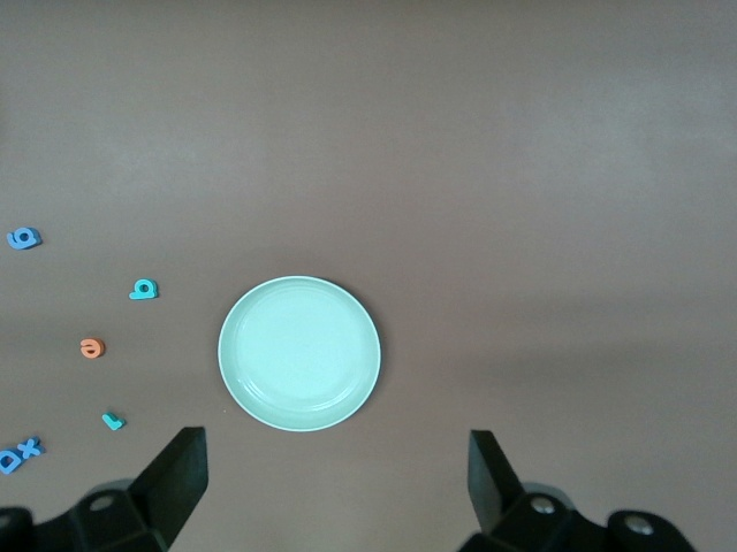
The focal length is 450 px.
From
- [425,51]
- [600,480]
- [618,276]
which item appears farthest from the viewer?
[600,480]

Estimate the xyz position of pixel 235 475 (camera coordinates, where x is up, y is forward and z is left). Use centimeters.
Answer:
(-26.7, 59.8, 18.3)

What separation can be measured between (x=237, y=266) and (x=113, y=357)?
20.6 centimetres

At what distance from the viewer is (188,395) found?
581 mm

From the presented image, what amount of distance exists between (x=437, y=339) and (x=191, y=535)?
0.436m

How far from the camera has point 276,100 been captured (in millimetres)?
525

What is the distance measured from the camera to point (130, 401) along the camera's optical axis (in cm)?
58.3

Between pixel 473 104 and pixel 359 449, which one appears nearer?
pixel 473 104

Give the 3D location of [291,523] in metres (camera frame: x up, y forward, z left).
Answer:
(-0.338, 0.607, 0.109)

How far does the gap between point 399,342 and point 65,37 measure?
1.765 feet

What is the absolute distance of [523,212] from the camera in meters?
0.541

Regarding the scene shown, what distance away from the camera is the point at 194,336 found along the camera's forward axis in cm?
56.9

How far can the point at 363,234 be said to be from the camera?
1.796ft

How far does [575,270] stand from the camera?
0.551 m

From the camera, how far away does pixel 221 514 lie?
1.990 ft

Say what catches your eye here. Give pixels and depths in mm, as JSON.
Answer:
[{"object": "green plate", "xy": [299, 354], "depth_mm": 567}]

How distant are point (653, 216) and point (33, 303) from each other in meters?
0.785

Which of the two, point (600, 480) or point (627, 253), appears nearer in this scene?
point (627, 253)
